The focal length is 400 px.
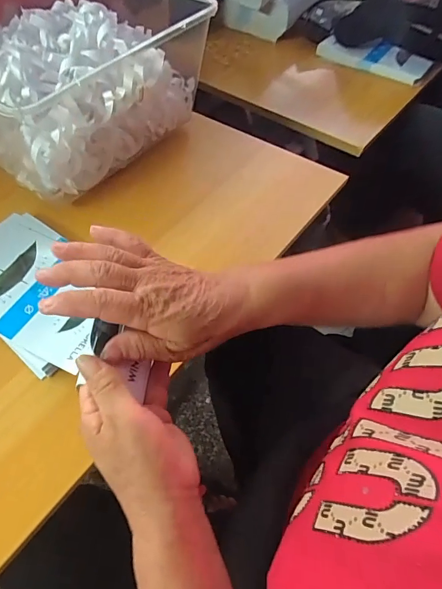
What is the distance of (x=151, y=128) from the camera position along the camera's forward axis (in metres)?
0.531

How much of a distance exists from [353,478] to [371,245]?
202 millimetres

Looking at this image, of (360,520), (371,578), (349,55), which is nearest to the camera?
(371,578)

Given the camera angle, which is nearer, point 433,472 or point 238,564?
point 433,472

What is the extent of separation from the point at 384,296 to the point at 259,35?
768mm

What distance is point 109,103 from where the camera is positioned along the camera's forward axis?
1.446 feet

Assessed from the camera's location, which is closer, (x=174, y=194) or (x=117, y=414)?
(x=117, y=414)

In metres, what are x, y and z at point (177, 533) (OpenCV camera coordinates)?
(-0.025, 0.134, 0.209)

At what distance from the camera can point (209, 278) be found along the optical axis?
28.7 cm

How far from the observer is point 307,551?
0.191 m

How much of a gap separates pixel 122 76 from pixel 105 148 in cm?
7.7

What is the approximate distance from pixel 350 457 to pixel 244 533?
0.145 meters

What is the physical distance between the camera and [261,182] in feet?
1.816

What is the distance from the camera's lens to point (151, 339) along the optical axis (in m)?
0.258

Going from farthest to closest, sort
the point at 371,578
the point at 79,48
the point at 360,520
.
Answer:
the point at 79,48, the point at 360,520, the point at 371,578

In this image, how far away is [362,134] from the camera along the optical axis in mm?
834

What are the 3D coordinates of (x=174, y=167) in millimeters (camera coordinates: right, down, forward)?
(-68, -168, 545)

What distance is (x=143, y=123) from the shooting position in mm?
513

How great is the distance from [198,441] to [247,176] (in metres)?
0.584

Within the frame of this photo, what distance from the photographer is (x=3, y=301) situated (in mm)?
369

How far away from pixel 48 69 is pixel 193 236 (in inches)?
9.37

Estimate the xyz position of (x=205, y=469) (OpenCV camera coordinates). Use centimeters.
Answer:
(-3.8, 37.6, 81.5)
